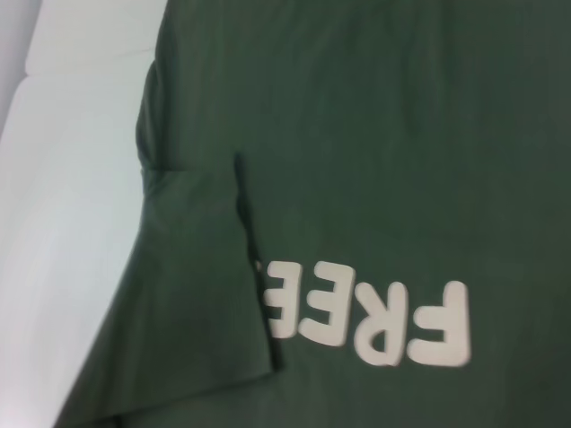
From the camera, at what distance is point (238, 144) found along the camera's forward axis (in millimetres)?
455

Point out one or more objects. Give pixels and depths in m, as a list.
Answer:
- folded sleeve (200, 267): 0.444 m
- lettering (376, 327): 0.336 m

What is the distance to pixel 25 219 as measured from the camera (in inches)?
25.93

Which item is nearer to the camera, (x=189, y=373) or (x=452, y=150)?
(x=452, y=150)

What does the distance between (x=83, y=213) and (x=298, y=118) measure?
0.939 feet

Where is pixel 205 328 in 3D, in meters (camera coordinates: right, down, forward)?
(-0.062, 0.089, 0.424)

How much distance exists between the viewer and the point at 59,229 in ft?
1.986

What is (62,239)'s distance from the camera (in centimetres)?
59.7

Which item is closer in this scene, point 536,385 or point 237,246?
point 536,385

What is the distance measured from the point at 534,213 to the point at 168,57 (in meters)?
0.389

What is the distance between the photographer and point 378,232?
1.153 ft

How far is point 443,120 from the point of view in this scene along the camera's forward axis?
343mm

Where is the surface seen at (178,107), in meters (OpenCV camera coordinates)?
(-0.102, -0.102, 0.520)

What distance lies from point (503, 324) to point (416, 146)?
123mm

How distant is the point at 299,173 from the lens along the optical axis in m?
0.406

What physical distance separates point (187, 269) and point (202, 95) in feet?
0.534

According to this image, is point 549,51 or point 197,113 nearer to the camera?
point 549,51

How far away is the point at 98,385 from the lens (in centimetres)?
44.8
